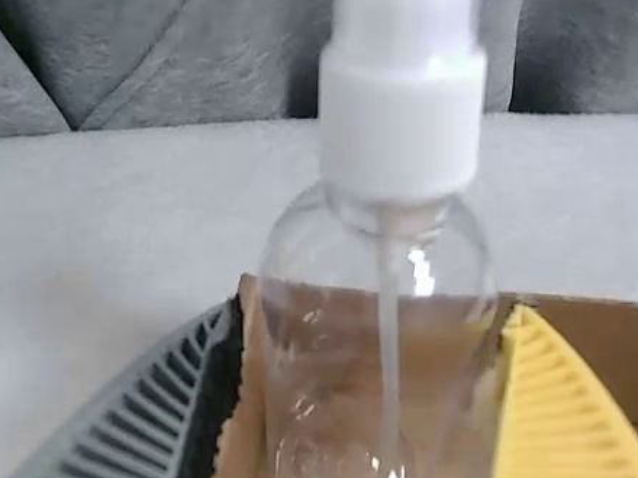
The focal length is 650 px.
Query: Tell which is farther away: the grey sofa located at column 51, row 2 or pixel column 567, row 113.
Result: Pixel column 567, row 113.
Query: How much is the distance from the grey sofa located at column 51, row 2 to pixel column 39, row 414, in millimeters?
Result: 142 mm.
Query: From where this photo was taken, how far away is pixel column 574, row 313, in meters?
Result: 0.150 m.
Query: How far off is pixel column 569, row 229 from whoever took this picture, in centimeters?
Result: 23.9 cm.
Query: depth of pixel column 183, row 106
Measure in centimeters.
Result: 24.8 cm.
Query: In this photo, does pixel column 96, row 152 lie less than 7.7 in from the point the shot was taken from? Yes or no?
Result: No.
